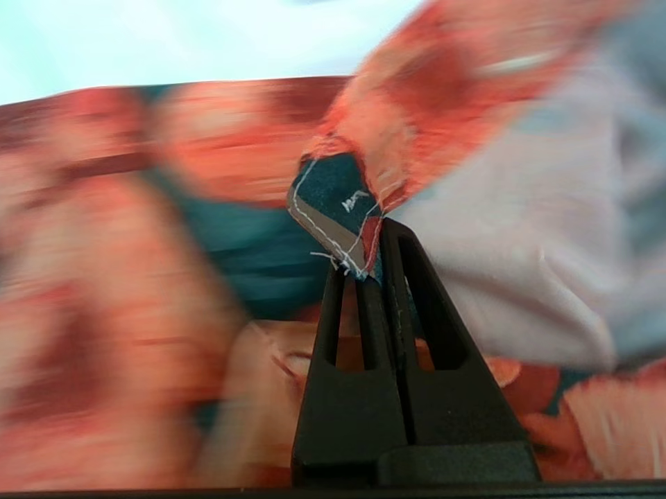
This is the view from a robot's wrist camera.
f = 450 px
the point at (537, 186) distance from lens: 157 mm
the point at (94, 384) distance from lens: 138 mm
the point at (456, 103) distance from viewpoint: 161 mm
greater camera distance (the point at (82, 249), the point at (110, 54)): the point at (110, 54)
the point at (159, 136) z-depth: 172 mm
